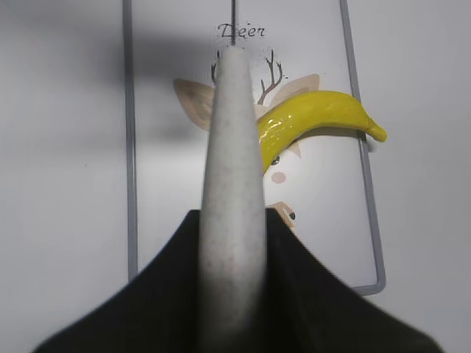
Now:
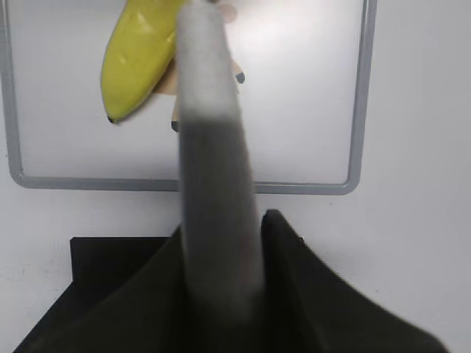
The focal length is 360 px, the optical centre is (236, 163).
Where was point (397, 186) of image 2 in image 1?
[411, 283]
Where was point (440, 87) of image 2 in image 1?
[421, 212]
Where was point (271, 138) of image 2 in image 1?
[319, 256]
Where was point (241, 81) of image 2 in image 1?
[293, 218]
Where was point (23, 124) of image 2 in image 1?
[140, 263]
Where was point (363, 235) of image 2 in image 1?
hidden
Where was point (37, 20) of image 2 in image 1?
[155, 189]
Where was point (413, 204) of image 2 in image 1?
[425, 296]
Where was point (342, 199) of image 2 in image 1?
[376, 298]
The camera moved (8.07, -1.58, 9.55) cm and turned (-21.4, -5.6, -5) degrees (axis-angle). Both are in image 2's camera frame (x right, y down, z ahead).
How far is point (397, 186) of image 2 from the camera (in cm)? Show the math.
Match in image 1: (411, 283)
Lens distortion: small
With the camera's turn undone = (411, 283) rotated by (21.4, 5.6, 5) degrees = (439, 163)
Parallax in x = 439 - 397 = 42 px
Pixels from centre = 439 - 236 = 203 px
Depth = (focal length × move right - pixels from centre × move ahead) / parallax = (360 × 8.07 - 203 × 9.55) / 42 = (2905.2 - 1938.65) / 42 = 966.55 / 42 = 23.0 cm
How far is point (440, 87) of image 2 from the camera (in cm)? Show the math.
Match in image 1: (421, 212)
Lens distortion: small
With the camera's turn undone = (421, 212) rotated by (21.4, 5.6, 5) degrees = (471, 94)
Parallax in x = 471 - 440 = 31 px
Pixels from centre = 471 - 236 = 235 px
Depth = (focal length × move right - pixels from centre × move ahead) / parallax = (360 × 8.07 - 235 × 9.55) / 31 = (2905.2 - 2244.25) / 31 = 660.95 / 31 = 21.3 cm
